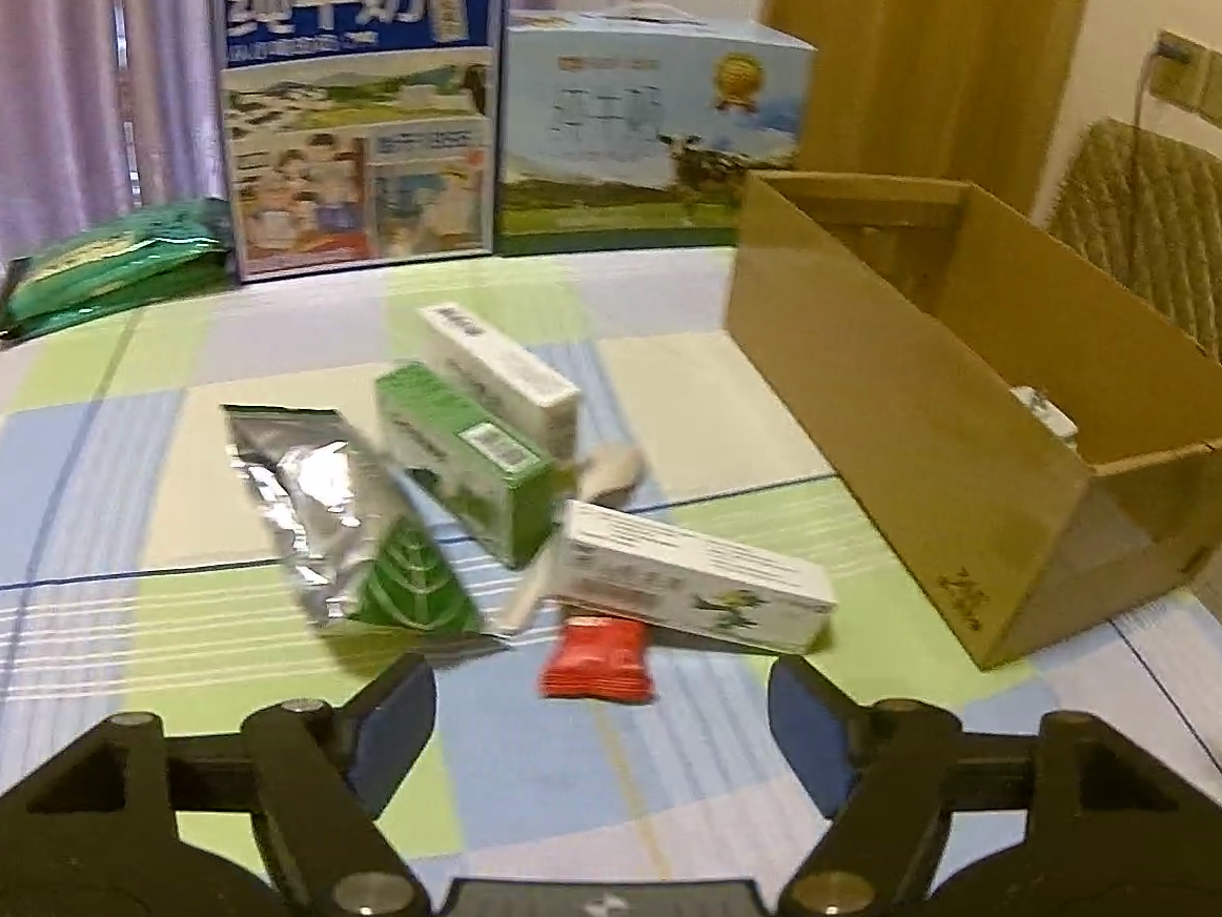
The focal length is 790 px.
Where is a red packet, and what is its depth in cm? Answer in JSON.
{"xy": [597, 661], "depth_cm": 33.0}
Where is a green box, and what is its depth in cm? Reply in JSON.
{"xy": [466, 463], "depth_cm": 37.4}
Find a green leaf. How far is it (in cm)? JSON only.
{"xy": [343, 521], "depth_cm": 34.8}
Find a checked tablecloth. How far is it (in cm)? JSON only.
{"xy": [85, 457], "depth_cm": 41.7}
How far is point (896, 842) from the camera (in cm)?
6.8
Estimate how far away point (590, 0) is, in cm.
110.5
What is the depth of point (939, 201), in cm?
55.6
